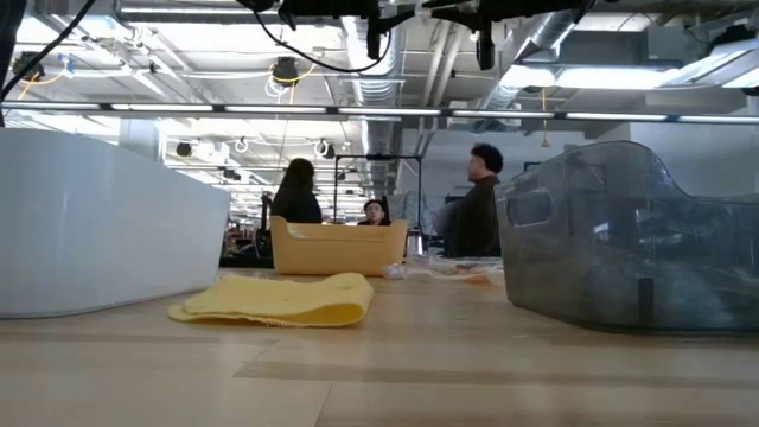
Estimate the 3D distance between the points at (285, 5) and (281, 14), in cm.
1.5
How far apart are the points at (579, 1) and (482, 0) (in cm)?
12.3
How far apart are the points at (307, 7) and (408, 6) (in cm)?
14.8
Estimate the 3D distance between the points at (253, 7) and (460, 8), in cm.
29.6
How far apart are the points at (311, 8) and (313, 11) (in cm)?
0.5
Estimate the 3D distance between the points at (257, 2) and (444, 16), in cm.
26.2
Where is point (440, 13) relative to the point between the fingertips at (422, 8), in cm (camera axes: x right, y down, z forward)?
2.4, 1.2, -1.1
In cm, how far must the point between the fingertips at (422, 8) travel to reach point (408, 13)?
3.3
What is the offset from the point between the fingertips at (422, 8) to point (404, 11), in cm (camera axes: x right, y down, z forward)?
-2.4, -0.8, 2.1
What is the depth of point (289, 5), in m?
0.554
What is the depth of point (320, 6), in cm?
55.9
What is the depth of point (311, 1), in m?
0.553
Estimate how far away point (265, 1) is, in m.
0.547
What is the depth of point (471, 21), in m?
0.529
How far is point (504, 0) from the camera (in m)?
0.510
